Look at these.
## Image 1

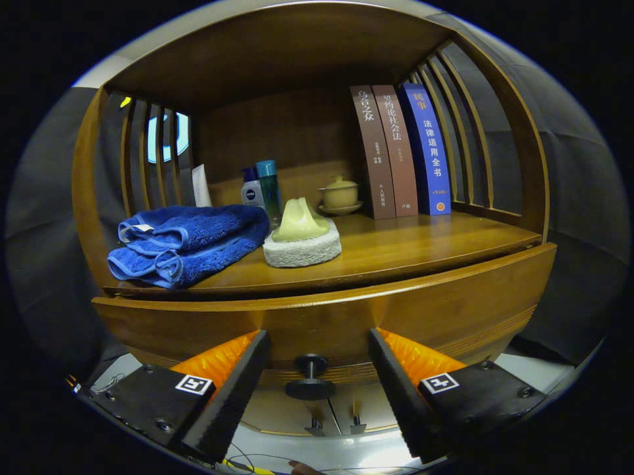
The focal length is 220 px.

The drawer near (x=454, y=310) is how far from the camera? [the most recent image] 4.8 inches
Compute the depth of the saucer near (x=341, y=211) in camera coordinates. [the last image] 15.4 inches
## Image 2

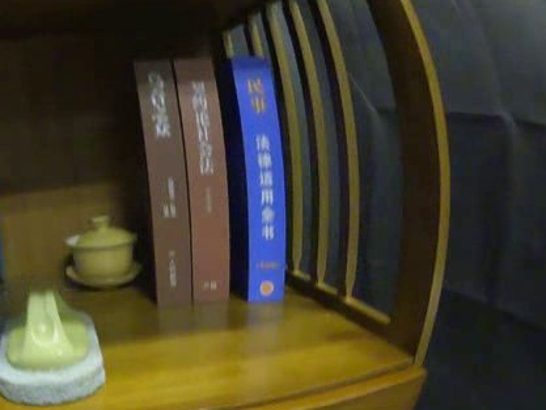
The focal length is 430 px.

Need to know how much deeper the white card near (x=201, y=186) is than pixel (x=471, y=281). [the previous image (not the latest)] 10.6 inches
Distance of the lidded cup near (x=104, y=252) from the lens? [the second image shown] 16.7 inches
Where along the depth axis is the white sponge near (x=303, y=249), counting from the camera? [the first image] 6.8 inches
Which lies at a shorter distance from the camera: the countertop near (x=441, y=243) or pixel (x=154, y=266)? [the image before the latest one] pixel (x=154, y=266)
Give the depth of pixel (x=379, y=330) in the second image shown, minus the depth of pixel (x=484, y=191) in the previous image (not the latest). 4.0 inches
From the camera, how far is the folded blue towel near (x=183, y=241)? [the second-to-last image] 6.8 inches
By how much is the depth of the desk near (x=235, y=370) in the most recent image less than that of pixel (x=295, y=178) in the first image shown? 7.7 inches
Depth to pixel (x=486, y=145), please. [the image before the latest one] 8.1 inches
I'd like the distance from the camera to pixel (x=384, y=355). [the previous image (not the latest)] 3.7 inches
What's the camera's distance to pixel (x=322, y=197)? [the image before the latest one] 15.8 inches
